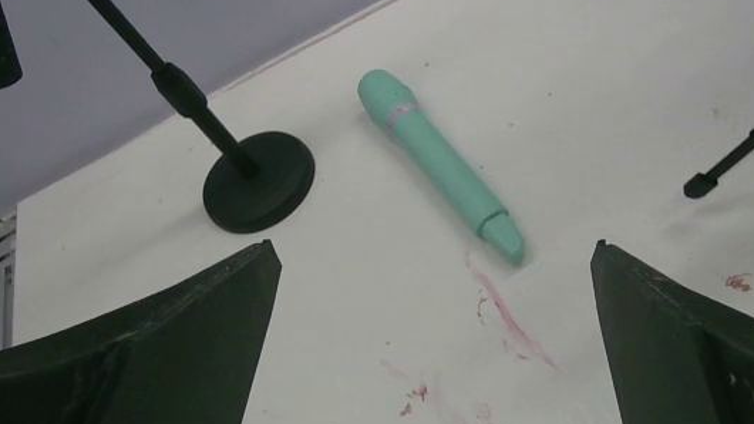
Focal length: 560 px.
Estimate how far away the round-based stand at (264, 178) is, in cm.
50.8
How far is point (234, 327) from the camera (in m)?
0.12
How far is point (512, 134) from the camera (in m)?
0.50
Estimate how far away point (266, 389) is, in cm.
41.4
